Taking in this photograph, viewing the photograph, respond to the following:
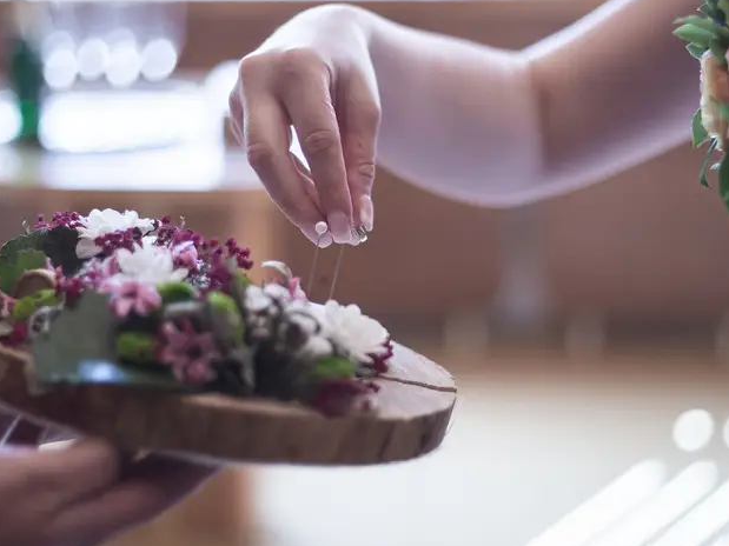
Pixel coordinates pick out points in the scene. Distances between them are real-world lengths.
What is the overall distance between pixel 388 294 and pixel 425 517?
1.24 m

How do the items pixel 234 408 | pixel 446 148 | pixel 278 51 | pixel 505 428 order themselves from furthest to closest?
1. pixel 505 428
2. pixel 446 148
3. pixel 278 51
4. pixel 234 408

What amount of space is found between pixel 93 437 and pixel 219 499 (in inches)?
61.0

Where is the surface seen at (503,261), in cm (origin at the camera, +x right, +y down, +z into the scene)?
(42, -3, 358)

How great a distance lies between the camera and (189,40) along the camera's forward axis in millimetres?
3289

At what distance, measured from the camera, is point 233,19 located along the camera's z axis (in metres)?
3.27

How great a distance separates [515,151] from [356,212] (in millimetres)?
432

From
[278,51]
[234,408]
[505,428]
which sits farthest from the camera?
[505,428]

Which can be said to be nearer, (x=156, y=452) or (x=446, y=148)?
(x=156, y=452)

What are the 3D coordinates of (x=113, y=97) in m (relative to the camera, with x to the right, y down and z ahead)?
(-0.66, -0.47, 3.05)

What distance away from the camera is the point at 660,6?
46.9 inches

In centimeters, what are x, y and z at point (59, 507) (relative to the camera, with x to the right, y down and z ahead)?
(-17, 13, 66)

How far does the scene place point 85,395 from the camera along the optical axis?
2.21 feet

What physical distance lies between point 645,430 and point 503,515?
59 cm

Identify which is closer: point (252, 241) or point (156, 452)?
point (156, 452)

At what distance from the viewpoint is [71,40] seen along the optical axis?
3119 millimetres

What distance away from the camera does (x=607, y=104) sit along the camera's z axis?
1.24 m

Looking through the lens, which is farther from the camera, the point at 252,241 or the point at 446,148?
the point at 252,241

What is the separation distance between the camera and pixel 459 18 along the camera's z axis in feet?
10.9

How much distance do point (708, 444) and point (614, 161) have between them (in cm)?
167

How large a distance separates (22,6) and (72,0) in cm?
14

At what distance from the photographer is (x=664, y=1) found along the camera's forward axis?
1187 millimetres

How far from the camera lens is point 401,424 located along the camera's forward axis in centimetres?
70
